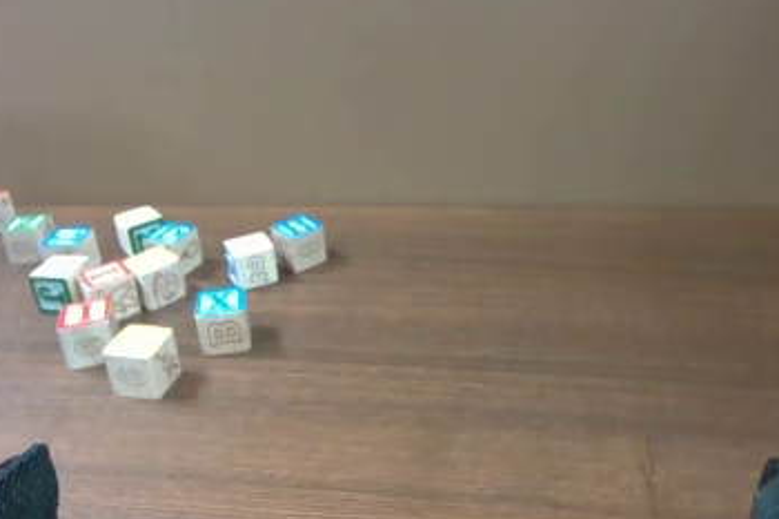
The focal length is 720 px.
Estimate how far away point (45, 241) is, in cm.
53.5
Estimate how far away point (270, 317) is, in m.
0.477
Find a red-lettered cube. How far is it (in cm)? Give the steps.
Pixel: (87, 317)
Opposite edges: (82, 304), (93, 365)
Span in pixels = √((93 - 82)² + (365 - 304)²) = 62 px
Physical span ≈ 3.8 cm
Distance from the camera = focal length × physical span / span in pixels = 720 × 3.8 / 62 = 44.1 cm
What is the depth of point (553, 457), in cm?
34.9
